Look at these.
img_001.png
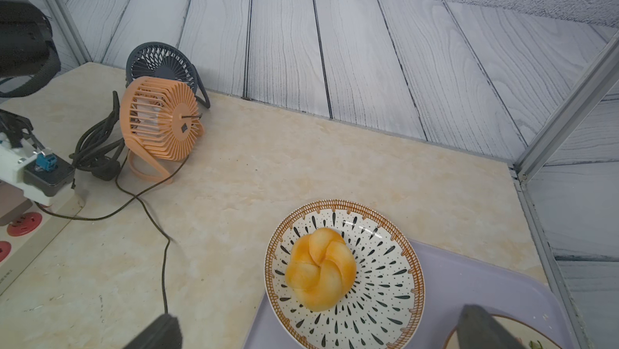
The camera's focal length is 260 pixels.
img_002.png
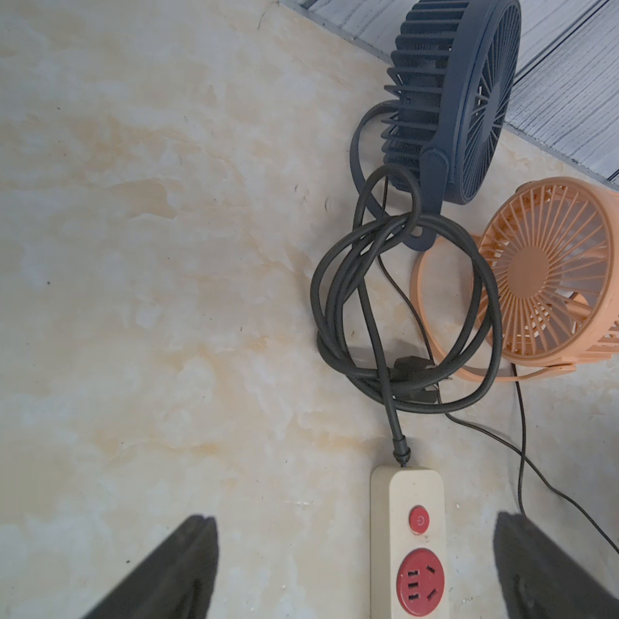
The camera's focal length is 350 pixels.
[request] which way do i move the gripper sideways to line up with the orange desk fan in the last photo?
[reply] right
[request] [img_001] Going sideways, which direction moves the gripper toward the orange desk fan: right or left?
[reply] left
